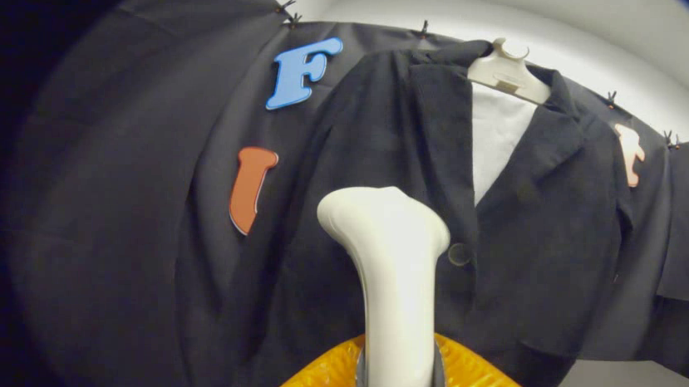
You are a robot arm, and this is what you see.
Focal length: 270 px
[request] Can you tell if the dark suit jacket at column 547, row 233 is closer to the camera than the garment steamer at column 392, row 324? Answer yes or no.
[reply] no
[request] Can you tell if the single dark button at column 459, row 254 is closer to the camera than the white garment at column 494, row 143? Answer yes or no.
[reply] yes
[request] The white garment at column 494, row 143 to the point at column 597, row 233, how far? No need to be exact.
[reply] 17 cm
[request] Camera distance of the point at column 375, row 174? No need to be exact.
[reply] 25 cm
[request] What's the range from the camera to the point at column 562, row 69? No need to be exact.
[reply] 68 cm
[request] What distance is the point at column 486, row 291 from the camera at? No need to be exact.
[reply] 20 cm
